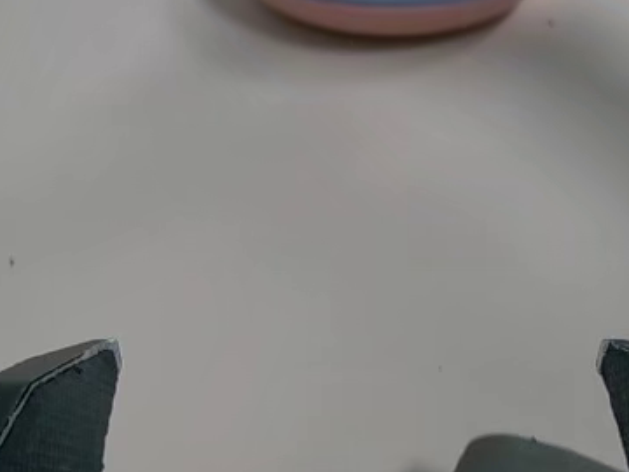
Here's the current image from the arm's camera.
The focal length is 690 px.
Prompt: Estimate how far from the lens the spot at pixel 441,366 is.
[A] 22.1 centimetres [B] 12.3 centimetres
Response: A

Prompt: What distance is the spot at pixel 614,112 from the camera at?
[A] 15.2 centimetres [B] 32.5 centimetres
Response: B

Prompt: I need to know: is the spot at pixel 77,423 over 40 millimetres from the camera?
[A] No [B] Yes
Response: B

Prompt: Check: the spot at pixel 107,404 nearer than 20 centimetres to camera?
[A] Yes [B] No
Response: A

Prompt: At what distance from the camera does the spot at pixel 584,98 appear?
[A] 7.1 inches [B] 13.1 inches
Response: B

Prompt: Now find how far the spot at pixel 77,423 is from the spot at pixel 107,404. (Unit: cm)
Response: 1.1 centimetres

